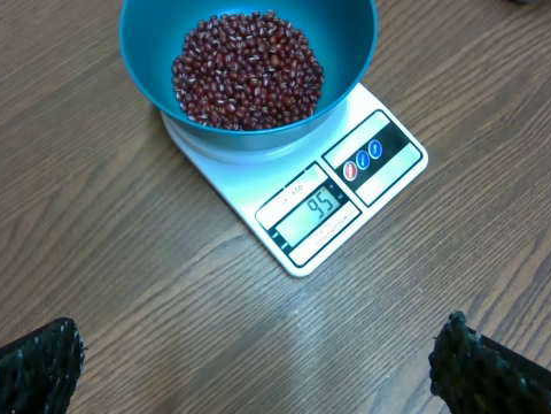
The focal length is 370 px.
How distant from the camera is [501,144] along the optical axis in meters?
0.329

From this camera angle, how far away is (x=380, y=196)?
297 millimetres

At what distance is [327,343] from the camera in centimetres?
27.8

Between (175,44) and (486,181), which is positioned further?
(486,181)

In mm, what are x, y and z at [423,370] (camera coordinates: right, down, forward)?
(108, 120, 274)

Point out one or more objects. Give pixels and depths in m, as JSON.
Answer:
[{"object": "display", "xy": [323, 204], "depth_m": 0.291}]

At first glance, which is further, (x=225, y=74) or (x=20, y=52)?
(x=20, y=52)

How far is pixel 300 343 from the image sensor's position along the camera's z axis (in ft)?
0.910

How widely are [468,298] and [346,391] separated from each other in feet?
0.388

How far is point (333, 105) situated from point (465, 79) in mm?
199

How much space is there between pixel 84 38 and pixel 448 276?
0.394m

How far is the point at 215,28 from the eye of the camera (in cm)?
29.9

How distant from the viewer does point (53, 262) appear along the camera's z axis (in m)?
0.291

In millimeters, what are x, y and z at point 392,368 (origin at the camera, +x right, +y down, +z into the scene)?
(85, 118, 274)

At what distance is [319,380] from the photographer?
10.64 inches

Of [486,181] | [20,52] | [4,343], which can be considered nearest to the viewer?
[4,343]

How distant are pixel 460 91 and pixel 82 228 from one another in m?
0.353

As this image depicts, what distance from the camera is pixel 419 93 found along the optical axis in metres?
0.342
